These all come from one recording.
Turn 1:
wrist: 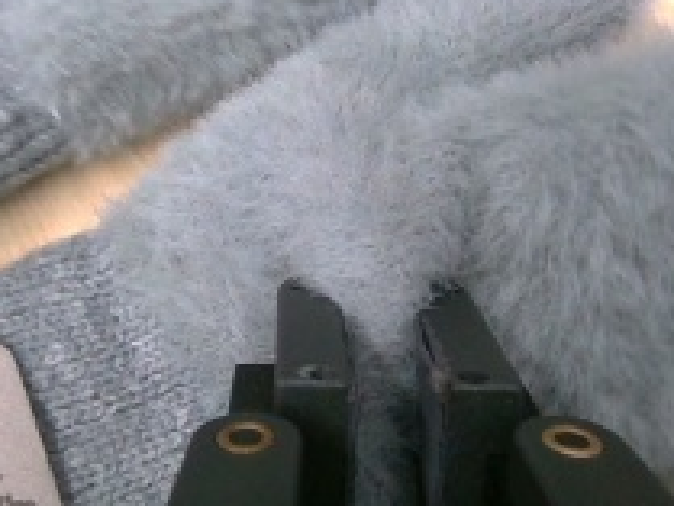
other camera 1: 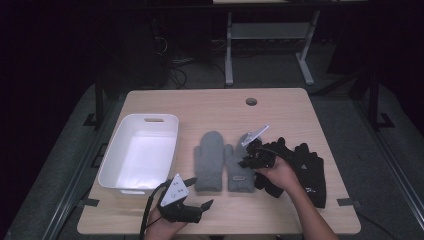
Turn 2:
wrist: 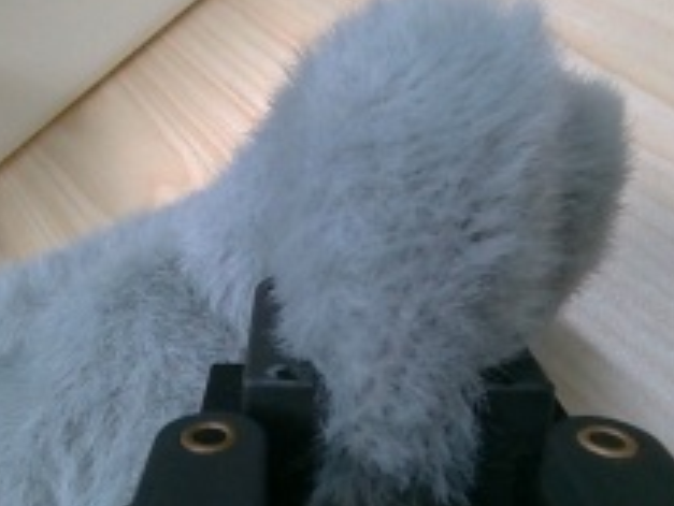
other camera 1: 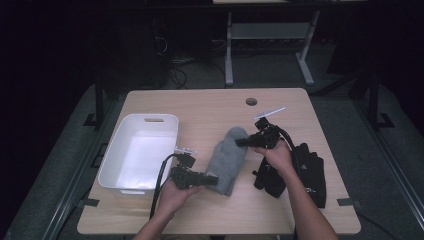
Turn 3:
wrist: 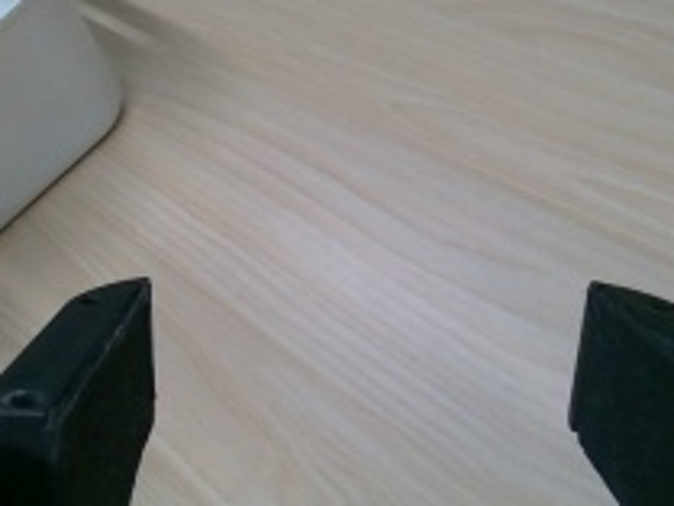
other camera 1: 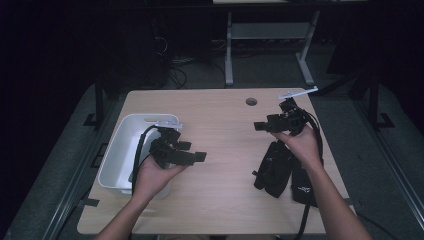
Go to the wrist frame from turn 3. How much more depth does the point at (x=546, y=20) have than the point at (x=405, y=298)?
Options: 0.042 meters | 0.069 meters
0.069 meters
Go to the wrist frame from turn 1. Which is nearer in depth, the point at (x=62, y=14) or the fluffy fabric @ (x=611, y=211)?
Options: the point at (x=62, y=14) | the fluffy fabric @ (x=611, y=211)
the fluffy fabric @ (x=611, y=211)
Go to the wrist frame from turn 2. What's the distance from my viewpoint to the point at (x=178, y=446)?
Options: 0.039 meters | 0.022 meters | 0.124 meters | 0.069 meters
0.069 meters
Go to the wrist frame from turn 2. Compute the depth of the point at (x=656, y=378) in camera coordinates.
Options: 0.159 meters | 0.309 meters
0.159 meters
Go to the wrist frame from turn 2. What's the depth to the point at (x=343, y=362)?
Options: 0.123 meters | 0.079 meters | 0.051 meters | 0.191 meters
0.079 meters
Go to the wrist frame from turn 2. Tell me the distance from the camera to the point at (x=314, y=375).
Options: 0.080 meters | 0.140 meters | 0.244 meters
0.080 meters
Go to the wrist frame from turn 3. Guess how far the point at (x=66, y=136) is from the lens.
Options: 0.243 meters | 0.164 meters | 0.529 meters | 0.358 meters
0.358 meters
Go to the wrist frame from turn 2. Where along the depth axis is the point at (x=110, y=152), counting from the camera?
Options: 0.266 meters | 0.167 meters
0.266 meters
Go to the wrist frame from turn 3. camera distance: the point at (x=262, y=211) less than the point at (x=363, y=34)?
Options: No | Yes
Yes
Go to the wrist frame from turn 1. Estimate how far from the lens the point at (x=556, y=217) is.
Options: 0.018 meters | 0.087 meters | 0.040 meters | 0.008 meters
0.087 meters
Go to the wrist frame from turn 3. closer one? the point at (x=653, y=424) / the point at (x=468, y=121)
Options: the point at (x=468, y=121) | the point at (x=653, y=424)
the point at (x=653, y=424)
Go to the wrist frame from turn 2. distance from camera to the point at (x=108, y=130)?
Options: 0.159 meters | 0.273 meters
0.273 meters
